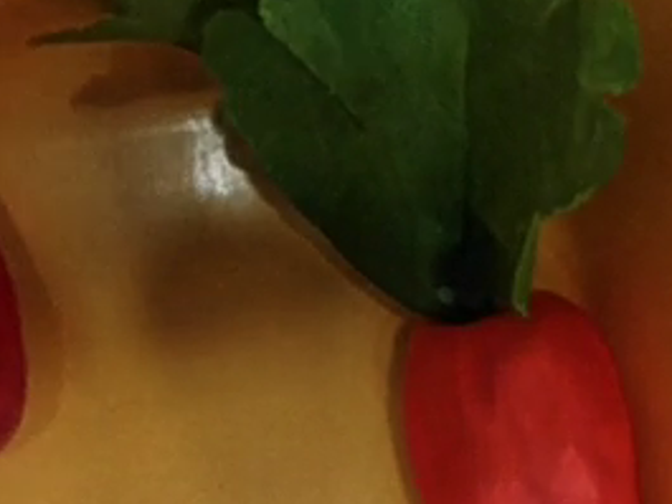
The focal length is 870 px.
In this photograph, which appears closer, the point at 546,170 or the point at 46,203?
the point at 546,170

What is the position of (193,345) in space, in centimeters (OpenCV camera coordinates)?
(-2.8, 1.9, 16.9)

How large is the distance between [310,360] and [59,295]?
5.1 cm

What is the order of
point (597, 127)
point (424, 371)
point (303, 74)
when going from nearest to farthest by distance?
point (597, 127) → point (303, 74) → point (424, 371)

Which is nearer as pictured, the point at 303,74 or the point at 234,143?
the point at 303,74

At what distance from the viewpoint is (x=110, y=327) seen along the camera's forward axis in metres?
0.167

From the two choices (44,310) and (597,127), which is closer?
(597,127)

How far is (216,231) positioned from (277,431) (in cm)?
4.1

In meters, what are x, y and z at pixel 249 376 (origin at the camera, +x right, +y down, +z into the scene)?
(-0.017, 0.025, 0.170)

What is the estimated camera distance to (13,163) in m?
0.162

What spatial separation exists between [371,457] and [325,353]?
2.3 centimetres

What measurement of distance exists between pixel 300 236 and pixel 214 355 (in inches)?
1.14

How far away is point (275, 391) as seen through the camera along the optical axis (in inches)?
6.72

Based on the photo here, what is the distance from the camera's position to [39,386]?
0.542ft

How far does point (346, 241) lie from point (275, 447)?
5.2cm

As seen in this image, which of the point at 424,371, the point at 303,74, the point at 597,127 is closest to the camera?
the point at 597,127

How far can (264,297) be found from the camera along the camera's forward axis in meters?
0.170

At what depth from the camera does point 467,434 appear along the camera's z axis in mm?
139

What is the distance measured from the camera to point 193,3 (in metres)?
0.125

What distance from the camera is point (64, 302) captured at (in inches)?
6.50

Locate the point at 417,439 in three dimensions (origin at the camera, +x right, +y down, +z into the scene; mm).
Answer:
(14, 33, 149)

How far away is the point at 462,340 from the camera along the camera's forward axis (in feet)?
0.472

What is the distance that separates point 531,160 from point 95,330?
0.096m
